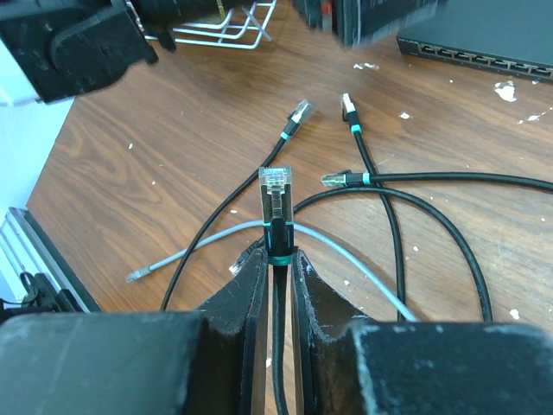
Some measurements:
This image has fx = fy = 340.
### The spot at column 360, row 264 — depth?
29.2 centimeters

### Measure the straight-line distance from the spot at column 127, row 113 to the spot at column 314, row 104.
32.5 centimeters

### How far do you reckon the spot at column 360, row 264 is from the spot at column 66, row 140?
58.3 centimeters

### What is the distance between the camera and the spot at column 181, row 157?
44.7 centimeters

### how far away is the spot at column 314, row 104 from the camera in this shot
35.8 centimeters

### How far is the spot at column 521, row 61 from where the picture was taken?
24.9 centimeters

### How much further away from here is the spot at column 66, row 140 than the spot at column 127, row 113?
8.2 centimeters

